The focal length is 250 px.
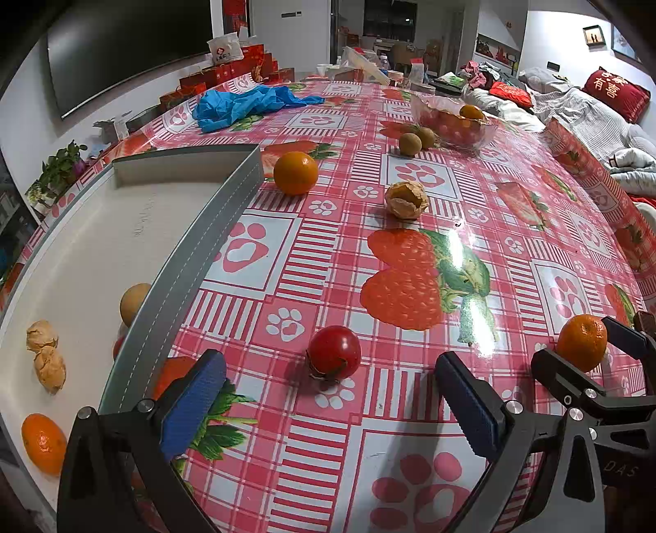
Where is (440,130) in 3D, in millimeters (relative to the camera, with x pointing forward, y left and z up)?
(251, -135, 185)

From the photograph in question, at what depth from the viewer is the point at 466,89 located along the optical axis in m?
1.62

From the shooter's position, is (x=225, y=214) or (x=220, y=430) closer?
(x=220, y=430)

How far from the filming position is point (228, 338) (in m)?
0.12

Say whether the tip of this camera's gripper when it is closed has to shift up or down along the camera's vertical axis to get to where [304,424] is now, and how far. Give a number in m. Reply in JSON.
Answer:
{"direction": "down", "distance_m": 0.027}

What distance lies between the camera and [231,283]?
13.9 cm

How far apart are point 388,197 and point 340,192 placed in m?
0.04

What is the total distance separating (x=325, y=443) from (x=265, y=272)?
0.318ft

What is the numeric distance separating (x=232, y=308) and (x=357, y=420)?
0.280ft

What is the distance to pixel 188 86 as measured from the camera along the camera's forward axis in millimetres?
1160

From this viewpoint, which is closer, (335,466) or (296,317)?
(335,466)

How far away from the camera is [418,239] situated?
162 mm

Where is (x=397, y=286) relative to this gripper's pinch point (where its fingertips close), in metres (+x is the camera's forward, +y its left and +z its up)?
(0.009, -0.038, 0.031)

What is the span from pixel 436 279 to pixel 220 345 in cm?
12.7

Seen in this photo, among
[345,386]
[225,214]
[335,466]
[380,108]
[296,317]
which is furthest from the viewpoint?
[380,108]

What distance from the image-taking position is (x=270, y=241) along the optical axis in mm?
159

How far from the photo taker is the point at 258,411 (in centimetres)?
9.9

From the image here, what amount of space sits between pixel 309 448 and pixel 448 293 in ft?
0.36

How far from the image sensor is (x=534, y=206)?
0.667 ft

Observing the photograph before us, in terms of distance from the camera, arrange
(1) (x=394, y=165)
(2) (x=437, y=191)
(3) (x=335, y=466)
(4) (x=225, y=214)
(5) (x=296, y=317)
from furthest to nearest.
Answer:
(1) (x=394, y=165), (2) (x=437, y=191), (4) (x=225, y=214), (5) (x=296, y=317), (3) (x=335, y=466)

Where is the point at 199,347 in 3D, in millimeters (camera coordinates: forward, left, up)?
(115, 68, -35)

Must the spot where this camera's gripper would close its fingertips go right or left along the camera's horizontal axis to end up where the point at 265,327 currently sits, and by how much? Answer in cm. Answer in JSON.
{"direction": "left", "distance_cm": 3.3}

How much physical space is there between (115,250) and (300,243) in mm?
157

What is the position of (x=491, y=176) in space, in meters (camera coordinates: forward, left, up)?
(0.230, -0.185, 0.119)

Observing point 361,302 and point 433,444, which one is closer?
point 433,444

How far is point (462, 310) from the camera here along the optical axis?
13.0 centimetres

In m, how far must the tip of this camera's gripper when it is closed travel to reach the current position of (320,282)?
0.04
